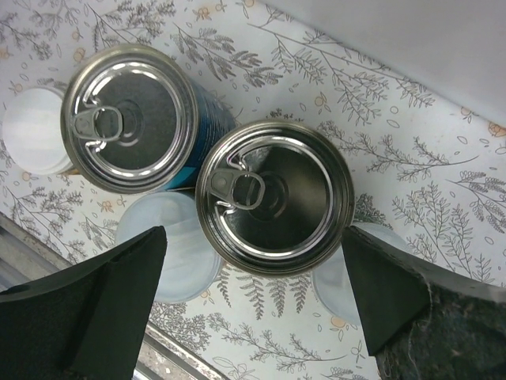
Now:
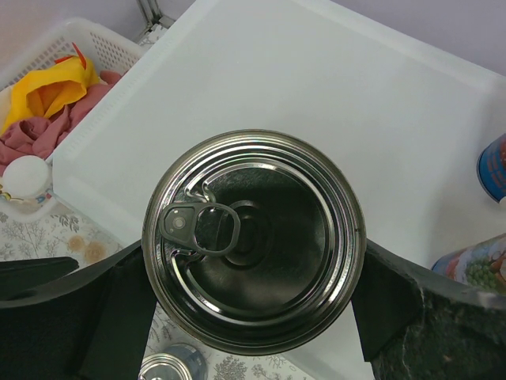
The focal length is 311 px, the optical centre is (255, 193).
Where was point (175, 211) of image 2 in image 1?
moved
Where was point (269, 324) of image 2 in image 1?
moved
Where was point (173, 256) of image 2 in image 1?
moved
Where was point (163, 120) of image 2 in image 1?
out of view
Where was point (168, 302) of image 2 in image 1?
moved
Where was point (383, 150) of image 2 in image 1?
out of view
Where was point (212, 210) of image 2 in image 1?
moved
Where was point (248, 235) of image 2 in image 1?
moved
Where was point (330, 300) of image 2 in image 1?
moved
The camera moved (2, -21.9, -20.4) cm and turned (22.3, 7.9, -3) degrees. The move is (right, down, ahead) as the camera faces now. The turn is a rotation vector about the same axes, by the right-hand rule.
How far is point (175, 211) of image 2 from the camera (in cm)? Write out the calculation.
In image 1: it moved, so can't triangulate
Estimated depth ≈ 11.9 cm
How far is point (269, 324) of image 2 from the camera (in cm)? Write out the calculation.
In image 1: it moved, so can't triangulate
Estimated depth ≈ 11.3 cm
